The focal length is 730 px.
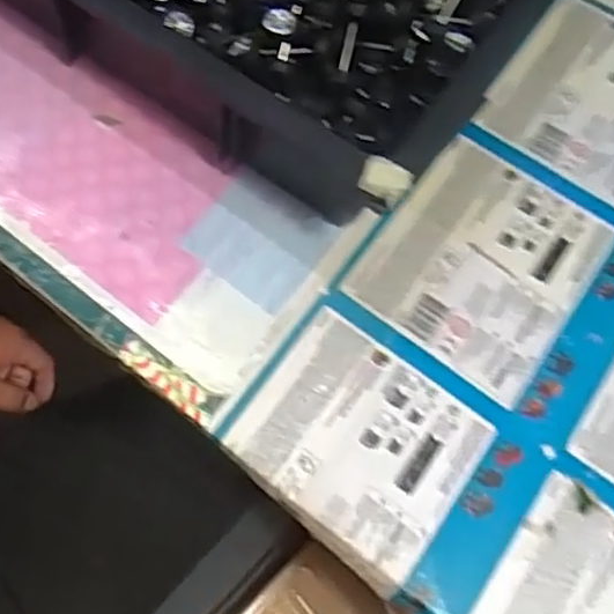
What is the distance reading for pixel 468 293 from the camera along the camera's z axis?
441mm

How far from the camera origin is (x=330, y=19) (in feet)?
1.423

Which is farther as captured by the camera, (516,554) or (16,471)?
(16,471)

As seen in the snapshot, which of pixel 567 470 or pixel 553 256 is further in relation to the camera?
pixel 553 256

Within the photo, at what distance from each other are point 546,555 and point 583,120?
26.3cm

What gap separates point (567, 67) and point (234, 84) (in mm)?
265

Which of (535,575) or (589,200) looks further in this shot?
(589,200)

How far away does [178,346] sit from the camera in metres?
0.401

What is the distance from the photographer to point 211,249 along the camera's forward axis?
0.422 meters

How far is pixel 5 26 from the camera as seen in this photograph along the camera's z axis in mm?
459

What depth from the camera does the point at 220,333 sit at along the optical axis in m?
0.407

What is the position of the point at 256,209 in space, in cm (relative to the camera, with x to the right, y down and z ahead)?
(-3.3, -5.9, 43.6)

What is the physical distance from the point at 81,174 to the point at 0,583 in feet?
0.795

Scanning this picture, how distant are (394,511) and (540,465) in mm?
82

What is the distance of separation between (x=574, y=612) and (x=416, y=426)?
0.108 meters

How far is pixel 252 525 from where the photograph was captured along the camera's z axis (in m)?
0.507

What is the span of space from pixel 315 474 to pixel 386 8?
26.6 cm

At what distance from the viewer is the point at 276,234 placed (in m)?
0.432

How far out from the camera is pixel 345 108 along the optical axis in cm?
44.1

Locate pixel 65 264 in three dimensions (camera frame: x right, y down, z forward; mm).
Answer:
(-141, -25, 408)

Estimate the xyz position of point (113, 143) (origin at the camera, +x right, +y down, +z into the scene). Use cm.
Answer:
(-12.3, -10.3, 44.0)
